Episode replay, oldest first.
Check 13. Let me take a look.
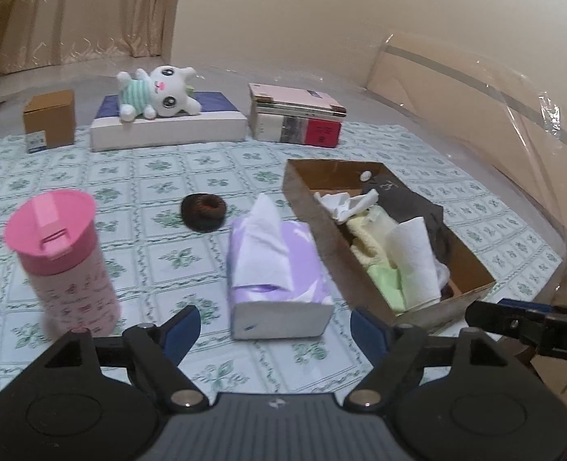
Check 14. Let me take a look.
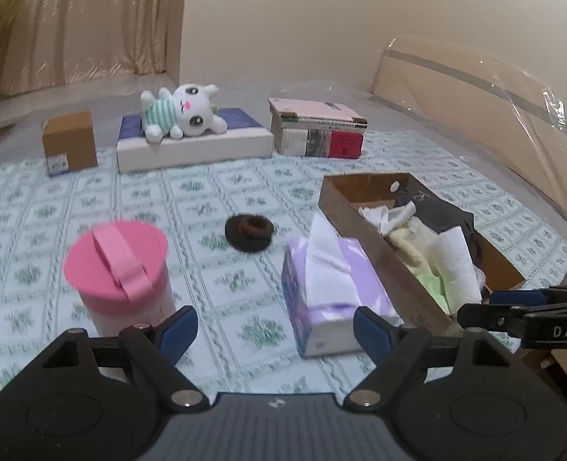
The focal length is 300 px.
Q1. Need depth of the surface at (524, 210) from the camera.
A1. 76.5 centimeters

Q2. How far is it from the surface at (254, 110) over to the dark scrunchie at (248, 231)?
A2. 74.5 centimeters

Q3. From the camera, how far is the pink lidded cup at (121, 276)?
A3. 18.9 centimeters

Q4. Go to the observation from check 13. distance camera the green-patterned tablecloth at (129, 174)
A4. 50.3 centimeters

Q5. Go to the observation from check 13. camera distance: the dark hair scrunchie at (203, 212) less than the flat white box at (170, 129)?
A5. Yes

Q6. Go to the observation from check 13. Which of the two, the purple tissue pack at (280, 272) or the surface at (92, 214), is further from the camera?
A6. The purple tissue pack at (280, 272)

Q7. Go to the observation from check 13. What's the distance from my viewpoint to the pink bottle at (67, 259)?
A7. 19.5 centimeters

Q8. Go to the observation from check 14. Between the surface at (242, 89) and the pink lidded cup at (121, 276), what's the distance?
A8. 134.5 centimeters

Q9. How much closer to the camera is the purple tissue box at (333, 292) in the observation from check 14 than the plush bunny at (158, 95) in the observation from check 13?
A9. 26.0 centimeters

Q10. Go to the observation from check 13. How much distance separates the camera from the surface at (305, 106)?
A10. 70.4 centimeters

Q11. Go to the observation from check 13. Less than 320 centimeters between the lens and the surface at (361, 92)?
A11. Yes

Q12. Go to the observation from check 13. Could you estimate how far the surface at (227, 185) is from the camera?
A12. 53.4 centimeters

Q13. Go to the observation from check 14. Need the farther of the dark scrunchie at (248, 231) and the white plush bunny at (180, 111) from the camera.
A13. The white plush bunny

